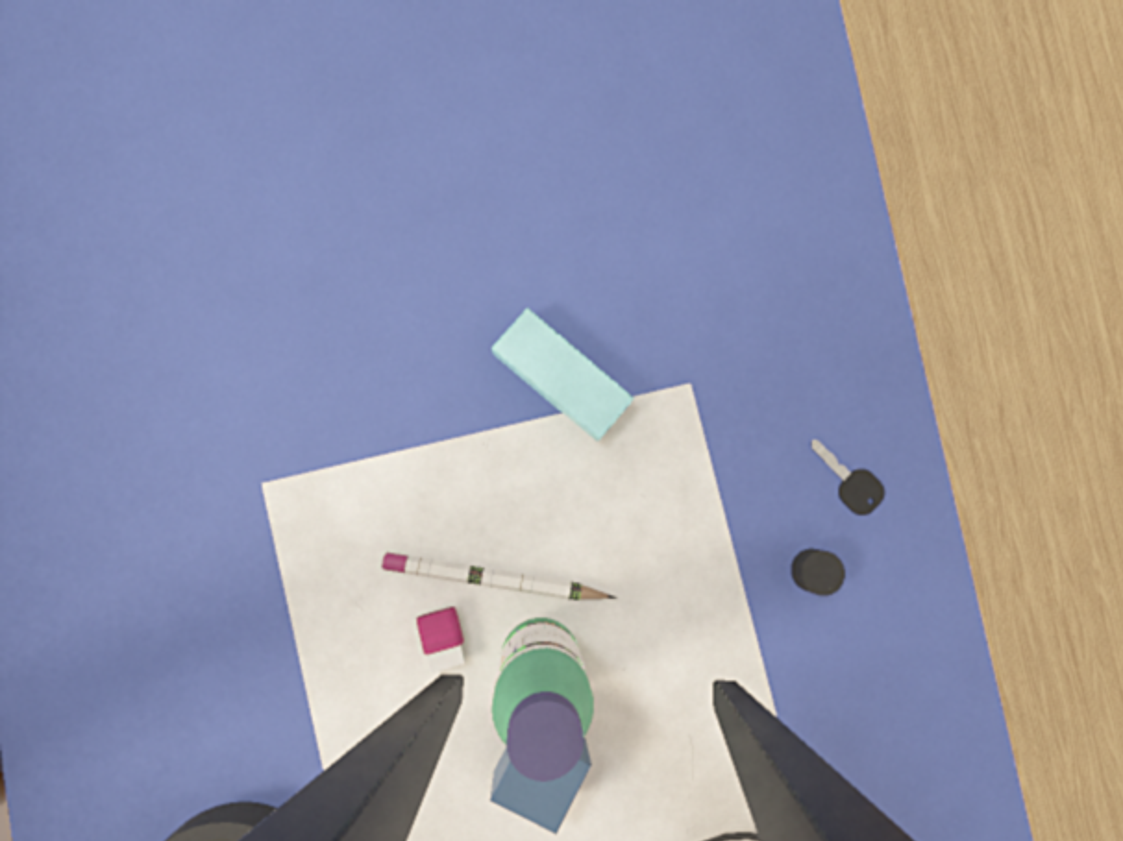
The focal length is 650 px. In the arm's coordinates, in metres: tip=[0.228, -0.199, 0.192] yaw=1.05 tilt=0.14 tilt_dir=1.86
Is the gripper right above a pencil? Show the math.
Pencil: pixel (489, 577)
Where the gripper would land: (553, 576)
Error right in the image ≈ -0.037 m
Error up in the image ≈ 0.000 m
Image right, in the arm's axes = (cos(yaw), sin(yaw)) = (cos(1.05), sin(1.05)) = (0.498, 0.867)
Image up, in the arm's axes = (-sin(yaw), cos(yaw)) = (-0.867, 0.498)
Move = error right * image right + error up * image up = -0.037 * (0.498, 0.867) + 0.000 * (-0.867, 0.498) = (-0.018, -0.032) m
Target = tip + move = (0.228, -0.199) + (-0.018, -0.032) = (0.210, -0.231) m
Distance to move = sqrt((-0.018)^2 + (-0.032)^2) = 0.037 m
Lined up (within 0.02 m)? 0.037 >= 0.02, so no
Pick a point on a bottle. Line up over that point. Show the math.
Bottle: pixel (542, 699)
Where the gripper would land: (553, 576)
Error right in the image ≈ -0.008 m
Error up in the image ≈ -0.032 m
Image right, in the arm's axes = (cos(yaw), sin(yaw)) = (cos(1.05), sin(1.05)) = (0.498, 0.867)
Image up, in the arm's axes = (-sin(yaw), cos(yaw)) = (-0.867, 0.498)
Move = error right * image right + error up * image up = -0.008 * (0.498, 0.867) + (-0.032) * (-0.867, 0.498) = (0.024, -0.023) m
Target = tip + move = (0.228, -0.199) + (0.024, -0.023) = (0.252, -0.222) m
Distance to move = sqrt(0.024^2 + (-0.023)^2) = 0.033 m
Lined up before the move (within 0.02 m)? 0.033 >= 0.02, so no
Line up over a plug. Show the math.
Plug: pixel (441, 638)
Where the gripper would land: (553, 576)
Error right in the image ≈ -0.063 m
Error up in the image ≈ -0.034 m
Image right, in the arm's axes = (cos(yaw), sin(yaw)) = (cos(1.05), sin(1.05)) = (0.498, 0.867)
Image up, in the arm's axes = (-sin(yaw), cos(yaw)) = (-0.867, 0.498)
Move = error right * image right + error up * image up = -0.063 * (0.498, 0.867) + (-0.034) * (-0.867, 0.498) = (-0.002, -0.072) m
Target = tip + move = (0.228, -0.199) + (-0.002, -0.072) = (0.226, -0.271) m
Distance to move = sqrt((-0.002)^2 + (-0.072)^2) = 0.072 m
Lined up before the move (within 0.02 m)? 0.072 >= 0.02, so no
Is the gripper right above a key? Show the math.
Key: pixel (853, 483)
Where the gripper would land: (553, 576)
Error right in the image ≈ 0.188 m
Error up in the image ≈ 0.060 m
Image right, in the arm's axes = (cos(yaw), sin(yaw)) = (cos(1.05), sin(1.05)) = (0.498, 0.867)
Image up, in the arm's axes = (-sin(yaw), cos(yaw)) = (-0.867, 0.498)
Move = error right * image right + error up * image up = 0.188 * (0.498, 0.867) + 0.060 * (-0.867, 0.498) = (0.042, 0.193) m
Target = tip + move = (0.228, -0.199) + (0.042, 0.193) = (0.270, -0.006) m
Distance to move = sqrt(0.042^2 + 0.193^2) = 0.198 m
Lined up (within 0.02 m)? 0.198 >= 0.02, so no
